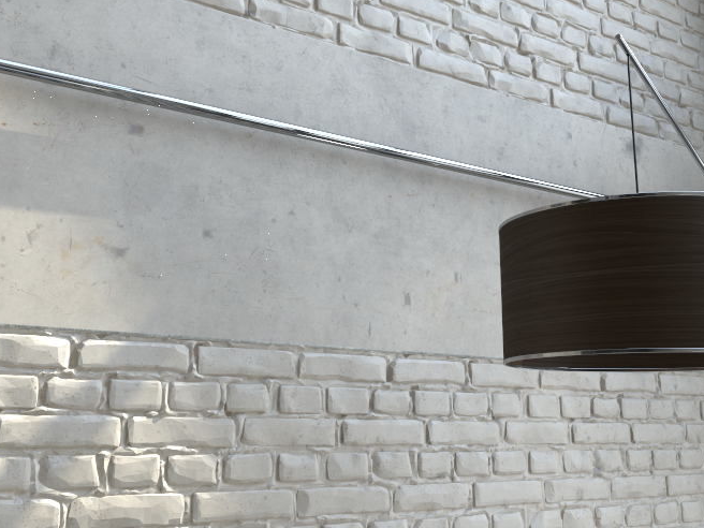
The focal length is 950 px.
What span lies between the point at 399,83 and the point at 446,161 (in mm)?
248

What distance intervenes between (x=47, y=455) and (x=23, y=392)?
0.13 meters

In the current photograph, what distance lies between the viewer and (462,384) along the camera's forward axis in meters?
2.54

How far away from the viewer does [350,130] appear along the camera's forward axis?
2.42 metres

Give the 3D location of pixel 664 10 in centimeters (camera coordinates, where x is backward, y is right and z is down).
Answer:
(-338, 112, -91)

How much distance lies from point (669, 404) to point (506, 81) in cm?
115

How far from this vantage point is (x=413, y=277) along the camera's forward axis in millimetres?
2481

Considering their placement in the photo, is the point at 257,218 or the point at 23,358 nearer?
the point at 23,358

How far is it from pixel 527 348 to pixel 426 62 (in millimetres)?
1127

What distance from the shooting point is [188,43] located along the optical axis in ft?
7.08

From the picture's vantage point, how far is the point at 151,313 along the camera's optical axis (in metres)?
2.02

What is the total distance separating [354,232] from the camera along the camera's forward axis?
2.38 metres

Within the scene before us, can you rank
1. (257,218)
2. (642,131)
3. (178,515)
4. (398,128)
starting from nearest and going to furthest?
(178,515), (257,218), (398,128), (642,131)

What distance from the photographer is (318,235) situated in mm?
2311

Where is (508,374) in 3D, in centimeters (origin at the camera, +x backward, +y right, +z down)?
(-264, 43, 30)

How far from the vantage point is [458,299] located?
101 inches

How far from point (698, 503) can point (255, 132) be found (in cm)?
189

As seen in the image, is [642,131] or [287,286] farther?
[642,131]

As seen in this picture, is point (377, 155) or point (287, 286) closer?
point (287, 286)

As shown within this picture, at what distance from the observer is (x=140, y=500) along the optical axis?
6.41 feet

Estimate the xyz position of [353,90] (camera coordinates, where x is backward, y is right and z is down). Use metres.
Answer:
(-2.44, 0.00, -0.45)

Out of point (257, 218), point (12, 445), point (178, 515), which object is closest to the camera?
point (12, 445)

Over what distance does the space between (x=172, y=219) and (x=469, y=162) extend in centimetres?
95
